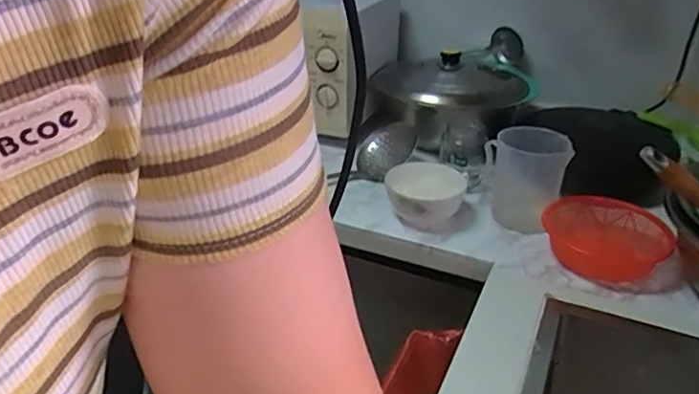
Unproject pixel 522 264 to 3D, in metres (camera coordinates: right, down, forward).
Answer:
(0.250, 0.097, 0.835)

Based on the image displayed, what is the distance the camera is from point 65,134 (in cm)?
17.5

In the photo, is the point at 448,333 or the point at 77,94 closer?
the point at 77,94

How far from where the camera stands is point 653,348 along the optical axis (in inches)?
28.18

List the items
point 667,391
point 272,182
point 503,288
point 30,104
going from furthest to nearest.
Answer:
point 503,288 → point 667,391 → point 272,182 → point 30,104

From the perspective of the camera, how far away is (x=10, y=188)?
0.17m

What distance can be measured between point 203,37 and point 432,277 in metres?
0.76

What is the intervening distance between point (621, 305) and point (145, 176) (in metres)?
0.70

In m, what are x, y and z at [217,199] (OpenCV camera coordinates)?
(-0.047, 0.001, 0.205)

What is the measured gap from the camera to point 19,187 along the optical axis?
0.582 ft

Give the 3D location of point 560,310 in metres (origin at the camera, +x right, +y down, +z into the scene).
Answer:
(0.281, 0.151, 0.769)

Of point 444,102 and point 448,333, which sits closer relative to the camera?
point 448,333

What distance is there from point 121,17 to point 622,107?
3.599 feet

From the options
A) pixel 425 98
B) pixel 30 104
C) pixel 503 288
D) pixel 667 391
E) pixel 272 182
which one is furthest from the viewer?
pixel 425 98

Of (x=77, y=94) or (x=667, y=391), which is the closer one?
(x=77, y=94)

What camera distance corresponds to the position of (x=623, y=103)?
107.7 cm

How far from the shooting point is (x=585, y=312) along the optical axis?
75.0 centimetres

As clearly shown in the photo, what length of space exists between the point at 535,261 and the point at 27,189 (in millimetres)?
755

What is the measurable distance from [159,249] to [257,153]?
5.2cm

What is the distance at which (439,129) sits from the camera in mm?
1040

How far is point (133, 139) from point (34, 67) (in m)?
0.04

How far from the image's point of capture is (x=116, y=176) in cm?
19.2

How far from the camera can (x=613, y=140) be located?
0.88 metres
